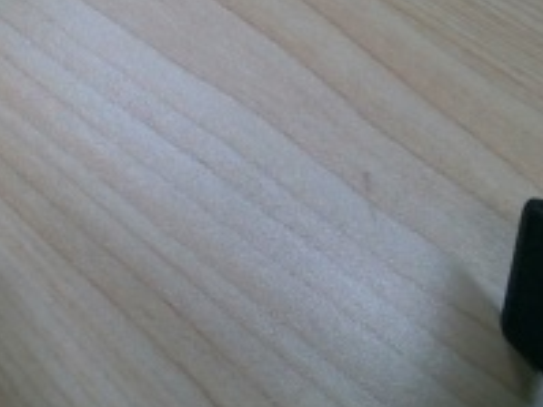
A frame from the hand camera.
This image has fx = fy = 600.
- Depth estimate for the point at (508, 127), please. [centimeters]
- approx. 12.4 centimeters
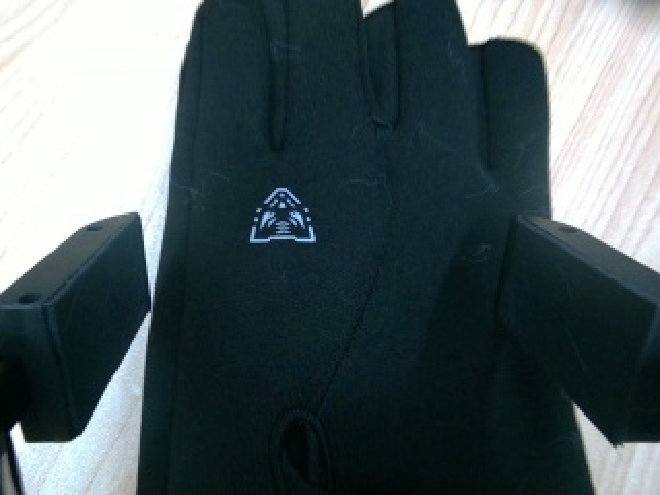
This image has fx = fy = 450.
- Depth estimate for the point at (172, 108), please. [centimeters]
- approx. 14.3 centimeters
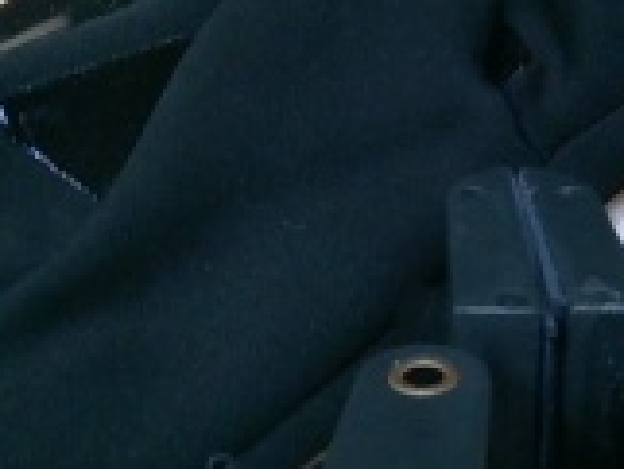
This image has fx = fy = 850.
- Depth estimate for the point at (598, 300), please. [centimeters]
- approx. 7.0 centimeters
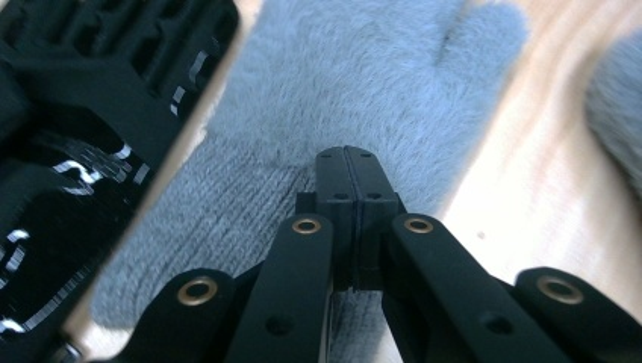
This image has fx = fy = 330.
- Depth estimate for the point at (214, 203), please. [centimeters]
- approx. 11.3 centimeters
